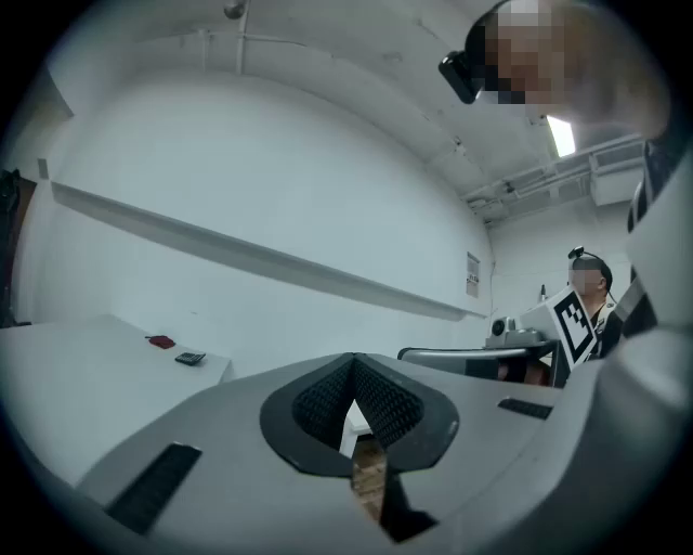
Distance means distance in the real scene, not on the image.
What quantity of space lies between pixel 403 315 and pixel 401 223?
78.8 centimetres

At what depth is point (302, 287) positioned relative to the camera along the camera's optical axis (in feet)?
3.351

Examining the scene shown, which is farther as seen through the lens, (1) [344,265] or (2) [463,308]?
(2) [463,308]

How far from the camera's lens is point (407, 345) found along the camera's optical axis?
4.493 feet

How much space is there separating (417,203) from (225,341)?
189.4 centimetres

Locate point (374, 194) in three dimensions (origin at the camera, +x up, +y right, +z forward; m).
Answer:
(0.645, 0.206, 1.195)

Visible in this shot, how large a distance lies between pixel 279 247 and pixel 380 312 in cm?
87.3

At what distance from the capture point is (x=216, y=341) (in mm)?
778

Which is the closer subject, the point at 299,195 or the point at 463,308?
the point at 299,195

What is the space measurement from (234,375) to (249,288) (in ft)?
1.818

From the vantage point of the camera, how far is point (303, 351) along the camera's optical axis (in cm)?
99.2

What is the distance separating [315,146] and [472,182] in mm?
2029

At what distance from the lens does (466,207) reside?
201.0cm

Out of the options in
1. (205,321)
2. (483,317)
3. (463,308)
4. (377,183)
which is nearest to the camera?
(205,321)

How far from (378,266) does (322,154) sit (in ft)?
3.015

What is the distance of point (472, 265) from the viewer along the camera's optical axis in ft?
6.214

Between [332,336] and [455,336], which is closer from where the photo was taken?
[332,336]

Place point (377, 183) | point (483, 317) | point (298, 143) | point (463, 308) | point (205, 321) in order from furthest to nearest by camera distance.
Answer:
point (483, 317) > point (463, 308) > point (377, 183) > point (298, 143) > point (205, 321)

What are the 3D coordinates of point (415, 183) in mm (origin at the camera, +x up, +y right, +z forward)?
(950, 689, 1470)

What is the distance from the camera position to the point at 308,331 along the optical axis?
101.6 centimetres

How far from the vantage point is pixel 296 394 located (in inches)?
2.42

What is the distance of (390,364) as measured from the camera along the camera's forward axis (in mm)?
89

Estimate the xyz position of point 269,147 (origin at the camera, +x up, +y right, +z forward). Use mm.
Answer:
(849, -518, 851)
